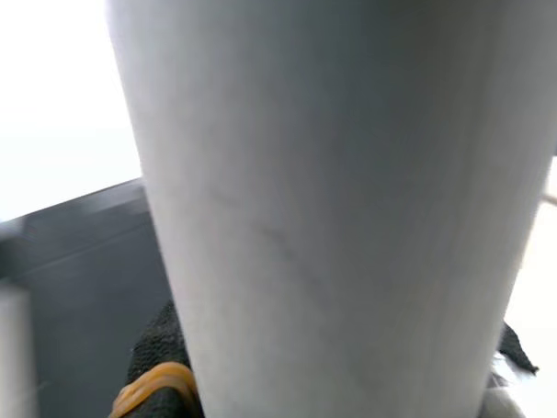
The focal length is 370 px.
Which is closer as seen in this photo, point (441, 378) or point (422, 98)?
point (422, 98)

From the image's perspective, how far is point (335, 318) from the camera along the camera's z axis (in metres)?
0.052

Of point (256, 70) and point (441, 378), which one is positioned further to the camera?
point (441, 378)

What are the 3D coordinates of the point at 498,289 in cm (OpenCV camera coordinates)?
(3.4, 1.2, 5.7)

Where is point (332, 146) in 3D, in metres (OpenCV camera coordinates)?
(0.006, -0.007, 0.040)

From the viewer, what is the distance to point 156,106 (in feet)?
0.139

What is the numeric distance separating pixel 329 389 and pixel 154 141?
0.047 meters

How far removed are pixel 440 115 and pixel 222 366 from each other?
51 millimetres

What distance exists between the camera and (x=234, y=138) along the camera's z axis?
0.137ft

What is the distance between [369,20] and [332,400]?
0.183ft

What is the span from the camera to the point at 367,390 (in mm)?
60

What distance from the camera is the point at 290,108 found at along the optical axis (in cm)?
3.9

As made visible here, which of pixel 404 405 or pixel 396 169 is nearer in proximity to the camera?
pixel 396 169

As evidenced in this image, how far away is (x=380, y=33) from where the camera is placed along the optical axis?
36mm

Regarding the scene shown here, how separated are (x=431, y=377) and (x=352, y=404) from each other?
0.045 feet

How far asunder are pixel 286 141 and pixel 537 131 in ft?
0.094

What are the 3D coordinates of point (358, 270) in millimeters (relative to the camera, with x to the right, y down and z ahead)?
(10, 8, 48)

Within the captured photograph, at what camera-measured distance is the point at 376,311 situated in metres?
0.051

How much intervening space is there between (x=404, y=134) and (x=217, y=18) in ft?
0.076

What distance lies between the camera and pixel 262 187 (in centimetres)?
4.3

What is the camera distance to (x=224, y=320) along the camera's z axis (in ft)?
0.188
